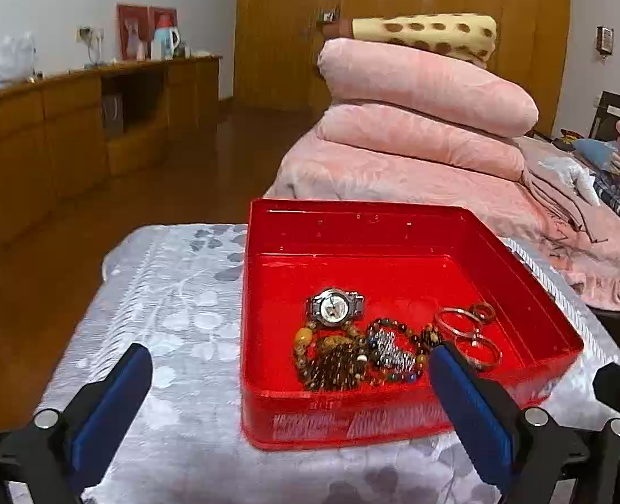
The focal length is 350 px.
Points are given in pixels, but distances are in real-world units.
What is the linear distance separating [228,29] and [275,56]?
2.107ft

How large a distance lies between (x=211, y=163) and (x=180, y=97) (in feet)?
1.92

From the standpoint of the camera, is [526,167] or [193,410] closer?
[193,410]

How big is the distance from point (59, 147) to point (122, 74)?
709 mm

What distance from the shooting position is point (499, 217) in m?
0.74

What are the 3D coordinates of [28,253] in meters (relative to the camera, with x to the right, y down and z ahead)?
(-1.153, 0.010, 1.076)

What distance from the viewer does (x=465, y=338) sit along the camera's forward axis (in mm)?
286

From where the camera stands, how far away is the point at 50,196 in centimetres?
123.1

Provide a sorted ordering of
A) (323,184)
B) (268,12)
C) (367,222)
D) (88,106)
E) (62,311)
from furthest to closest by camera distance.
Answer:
(268,12), (88,106), (62,311), (323,184), (367,222)

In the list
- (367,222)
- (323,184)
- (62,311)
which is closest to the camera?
(367,222)

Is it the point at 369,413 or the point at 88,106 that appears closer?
the point at 369,413

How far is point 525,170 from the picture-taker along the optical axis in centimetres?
88.6

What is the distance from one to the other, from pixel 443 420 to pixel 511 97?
935 millimetres

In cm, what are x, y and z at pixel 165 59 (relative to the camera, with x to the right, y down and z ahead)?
(-87.9, -118.9, 176.7)

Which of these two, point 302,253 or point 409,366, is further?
point 302,253

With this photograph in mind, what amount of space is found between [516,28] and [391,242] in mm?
3417

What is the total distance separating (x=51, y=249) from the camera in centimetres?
111.3

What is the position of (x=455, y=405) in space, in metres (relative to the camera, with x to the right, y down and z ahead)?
(0.044, 0.046, 0.090)

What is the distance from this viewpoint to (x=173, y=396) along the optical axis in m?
0.21

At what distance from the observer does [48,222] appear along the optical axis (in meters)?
1.26

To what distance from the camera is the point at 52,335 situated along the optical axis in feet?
2.62

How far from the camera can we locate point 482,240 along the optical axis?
1.132 feet

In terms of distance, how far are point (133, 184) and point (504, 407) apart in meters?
1.89
